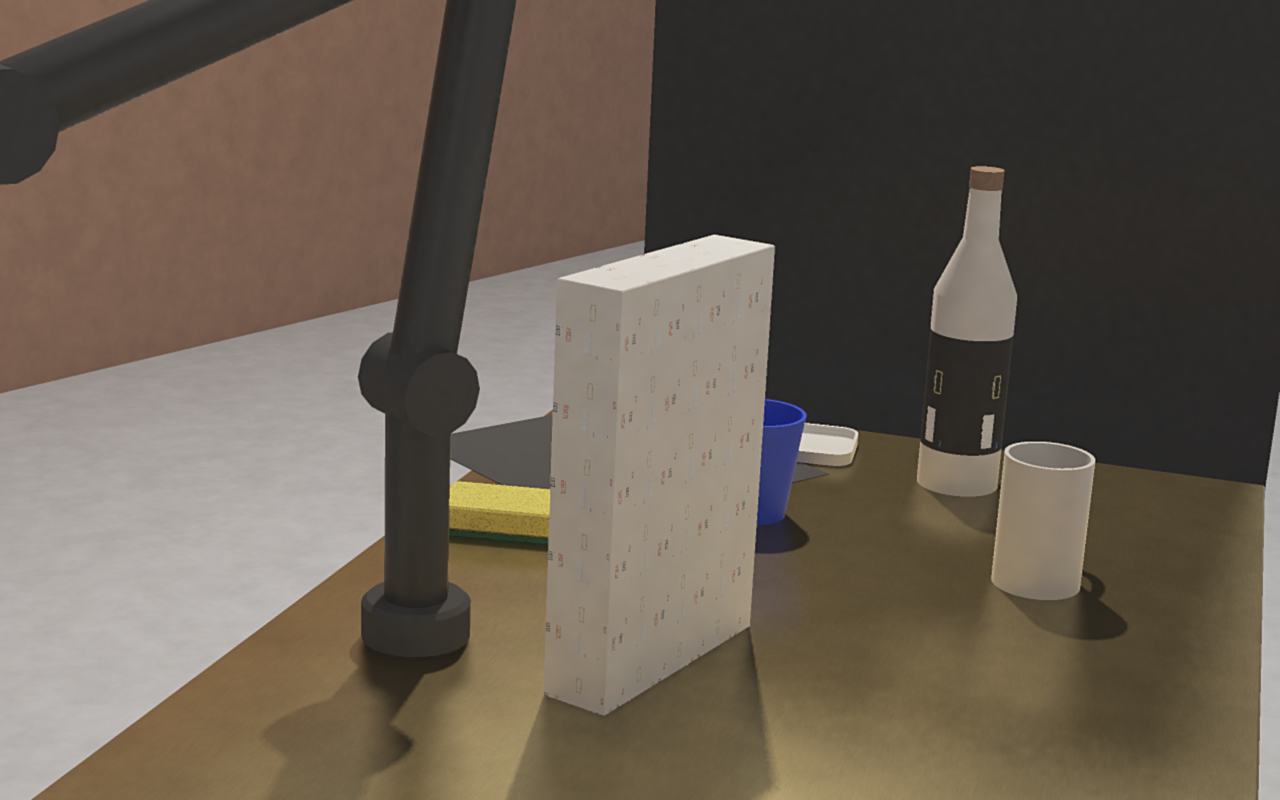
1. please estimate depth for point (636,247)
Answer in a sentence.
The picture puts point (636,247) at a depth of 19.9ft.
2. Ranking the mug near (1042,520) and the box near (654,465) by distance from the camera, which comes out farther? Answer in a sentence.
Measured from the camera, the farther of the mug near (1042,520) and the box near (654,465) is the mug.
3. depth from camera for the bottle near (969,354)
Answer in a sentence.
From the lens, the bottle near (969,354) is about 5.6ft away.
4. Check whether the distance from the camera to the sponge near (499,512) is below 2.5ft. Reply YES or NO.
NO
5. Looking at this photo, what's the depth of point (574,607)? Answer in a sentence.
In this image, the depth of point (574,607) is roughly 4.2ft.
6. Estimate the distance between the camera and point (527,7). Answer in a sentence.
From where the picture was taken, point (527,7) is about 17.9ft away.
